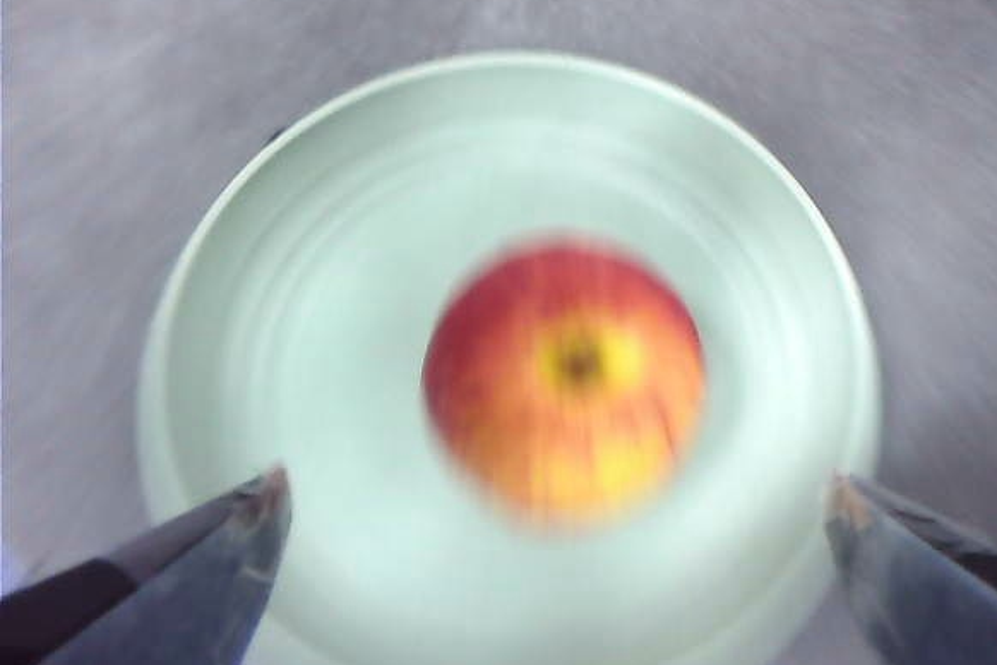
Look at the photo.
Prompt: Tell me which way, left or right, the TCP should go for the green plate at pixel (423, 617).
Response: Looks like left.

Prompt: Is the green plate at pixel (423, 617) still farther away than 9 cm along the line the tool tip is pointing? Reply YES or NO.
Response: NO

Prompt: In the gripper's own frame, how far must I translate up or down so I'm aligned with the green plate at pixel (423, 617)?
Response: It's 7.8 cm down.

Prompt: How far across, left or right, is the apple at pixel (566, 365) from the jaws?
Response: That's 0.1 cm to the right.

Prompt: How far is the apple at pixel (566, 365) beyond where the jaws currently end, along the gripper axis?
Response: 4.0 cm ahead.

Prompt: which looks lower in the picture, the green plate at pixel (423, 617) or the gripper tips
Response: The green plate at pixel (423, 617) is lower in the picture.

